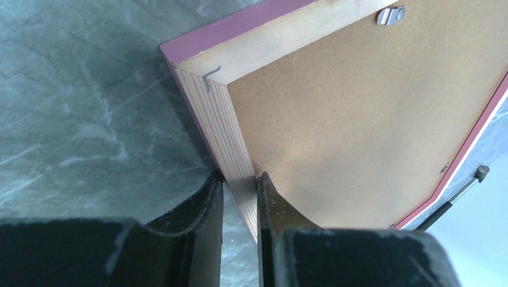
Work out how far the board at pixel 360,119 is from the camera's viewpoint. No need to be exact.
Roughly 17 cm
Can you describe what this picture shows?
A black two-fingered gripper is at the pale wooden edge of a framed item with a brown flat panel, a pinkish-purple outer rim and a small metal fitting.
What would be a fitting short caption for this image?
Gripper at a wooden frame's edge
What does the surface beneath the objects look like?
It is a grey-green surface with pale, marble-like streaks.
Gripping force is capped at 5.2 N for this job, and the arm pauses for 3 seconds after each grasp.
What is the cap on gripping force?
5.2 N
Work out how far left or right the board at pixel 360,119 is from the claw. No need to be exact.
Right: 8 cm
